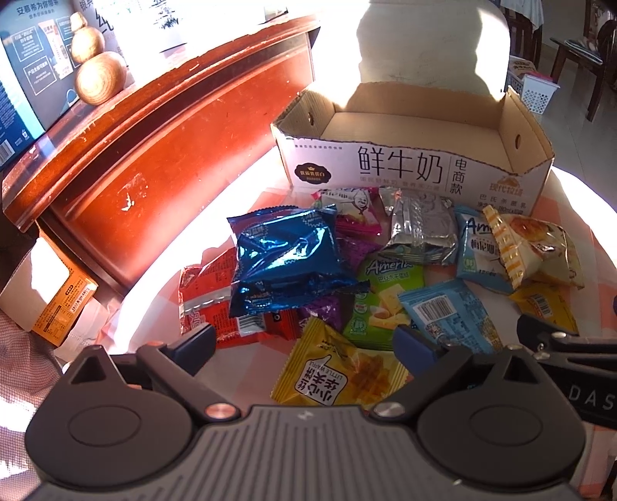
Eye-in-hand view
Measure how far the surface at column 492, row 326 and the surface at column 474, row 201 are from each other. About 13.3 centimetres, straight-line.
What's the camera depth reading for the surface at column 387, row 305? I'd say 21.5 centimetres.
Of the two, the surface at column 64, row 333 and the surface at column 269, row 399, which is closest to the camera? The nearer one is the surface at column 269, row 399.
